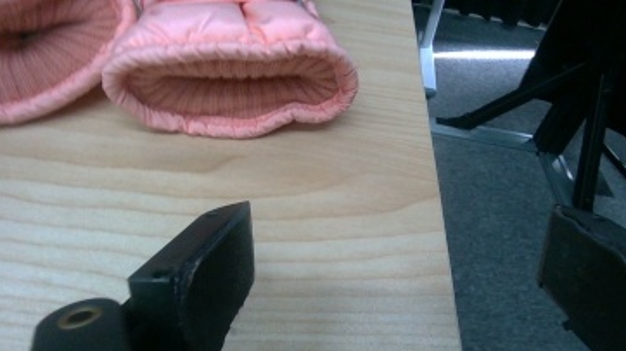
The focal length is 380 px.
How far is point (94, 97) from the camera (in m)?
0.18
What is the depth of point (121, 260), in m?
0.12
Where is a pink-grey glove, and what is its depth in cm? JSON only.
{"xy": [225, 68], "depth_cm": 14.8}
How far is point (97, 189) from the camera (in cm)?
14.3
